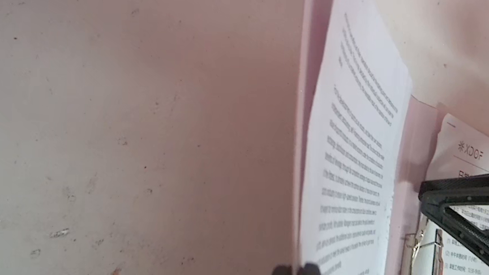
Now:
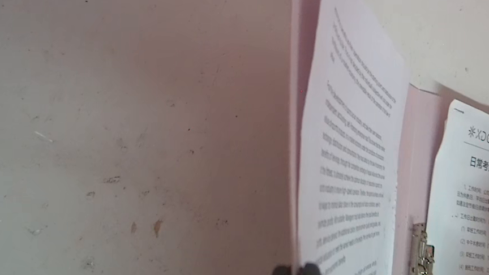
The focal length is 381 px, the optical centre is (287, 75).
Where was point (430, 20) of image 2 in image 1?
[407, 18]
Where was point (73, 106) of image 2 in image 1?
[8, 159]
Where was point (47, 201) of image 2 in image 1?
out of view
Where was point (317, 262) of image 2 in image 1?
on the gripper
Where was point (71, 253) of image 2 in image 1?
out of view
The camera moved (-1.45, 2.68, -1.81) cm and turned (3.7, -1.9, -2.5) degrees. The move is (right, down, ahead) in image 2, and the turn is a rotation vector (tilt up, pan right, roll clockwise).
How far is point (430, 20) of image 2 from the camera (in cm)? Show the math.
Match in image 1: (407, 18)
Lens distortion: small
Without the rotation = (407, 18) rotated by (-3.7, 1.9, 2.5) degrees = (422, 48)
Disparity in y = 48 - 20 = 28 px
Pixels from centre = 48 - 75 = -27 px
Depth = (focal length * move down - pixels from centre * move ahead) / disparity = (381 * 2.68 - (-27) * (-1.81)) / 28 = (1021.08 - 48.87) / 28 = 972.21 / 28 = 34.7 cm
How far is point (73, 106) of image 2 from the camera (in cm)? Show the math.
Match in image 1: (8, 159)
Lens distortion: small, but non-square pixels can throw off triangulation
Depth by eye ~ 19.3 cm
